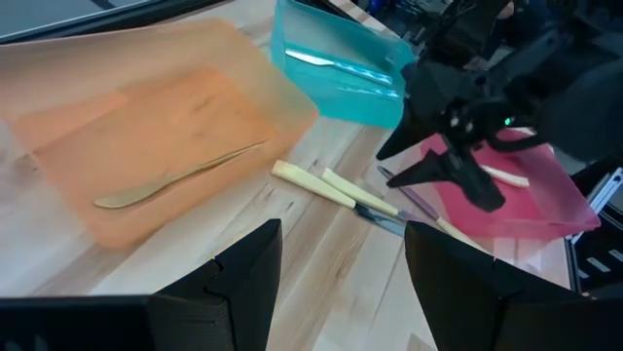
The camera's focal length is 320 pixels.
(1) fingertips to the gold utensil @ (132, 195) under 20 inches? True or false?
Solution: True
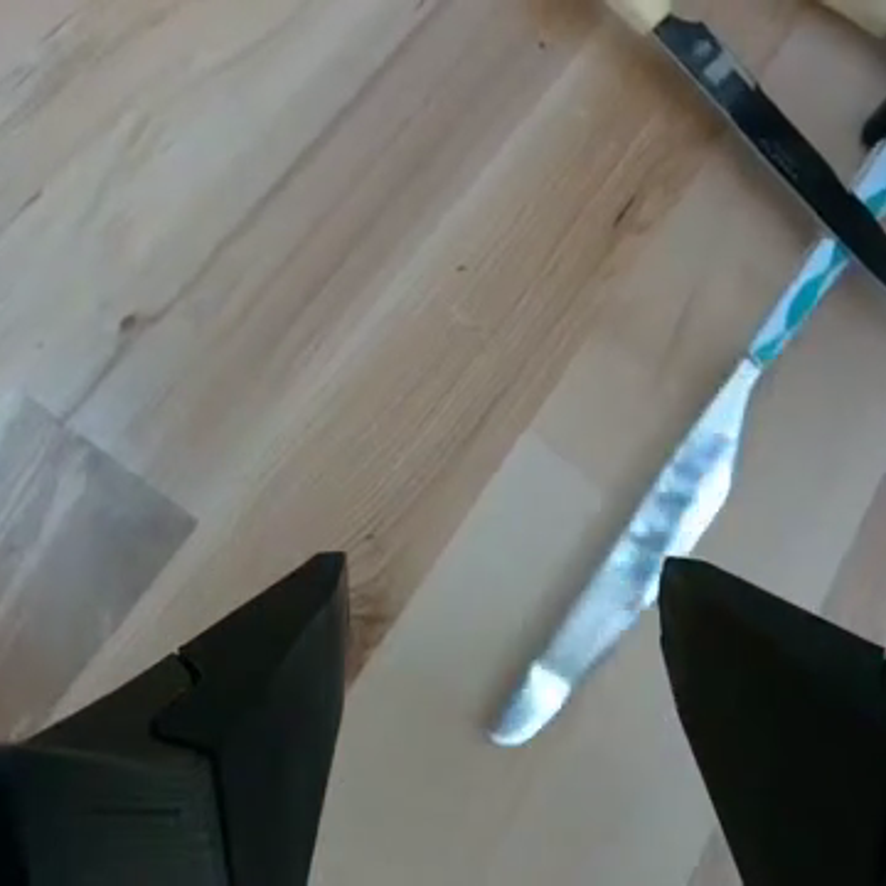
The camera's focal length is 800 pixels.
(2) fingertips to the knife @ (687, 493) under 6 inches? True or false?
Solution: True
